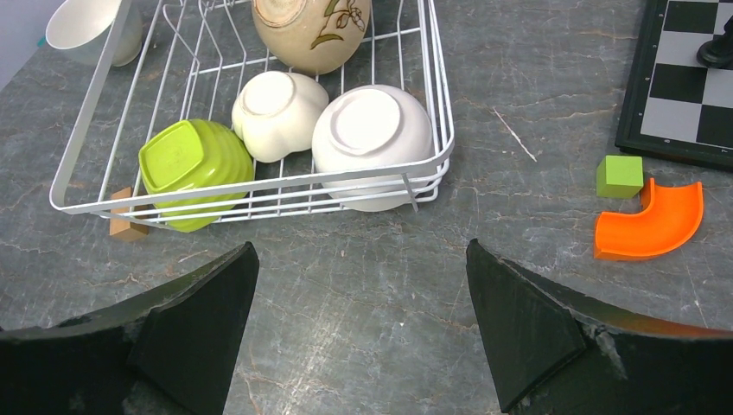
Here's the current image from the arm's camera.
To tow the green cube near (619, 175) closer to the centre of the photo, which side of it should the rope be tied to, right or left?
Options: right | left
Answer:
left
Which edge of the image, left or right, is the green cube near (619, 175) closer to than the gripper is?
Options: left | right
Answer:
right
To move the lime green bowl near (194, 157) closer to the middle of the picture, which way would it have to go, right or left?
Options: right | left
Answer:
right
